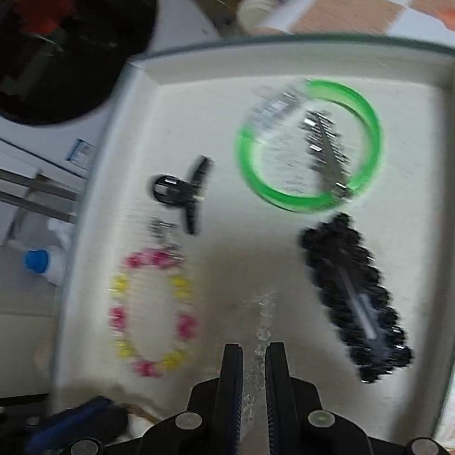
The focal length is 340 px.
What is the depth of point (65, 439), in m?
0.135
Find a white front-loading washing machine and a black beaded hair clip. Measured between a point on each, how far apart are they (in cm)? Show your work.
White front-loading washing machine: at (22, 39), depth ≈ 45.1 cm
Black beaded hair clip: at (343, 273), depth ≈ 15.5 cm
Difference in the image plane ≈ 69.3 cm
Depth difference = 45.1 - 15.5 = 29.6 cm
Straight-line distance = √(difference in the image plane² + depth difference²) = √(69.3² + 29.6²) = 75.4 cm
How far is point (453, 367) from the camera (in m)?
0.116
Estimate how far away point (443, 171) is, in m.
0.150
